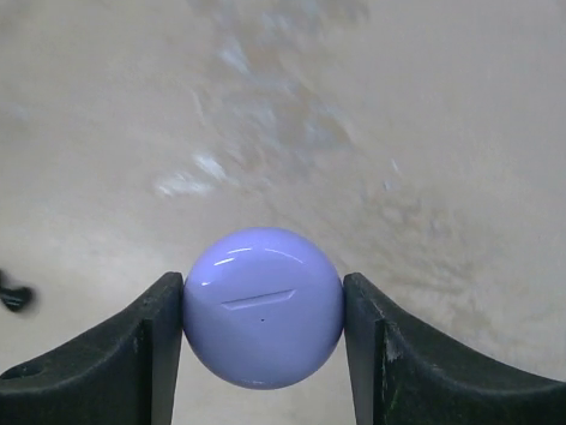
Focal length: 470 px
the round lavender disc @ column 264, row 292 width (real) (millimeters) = 46
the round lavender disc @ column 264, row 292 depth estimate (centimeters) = 13.3
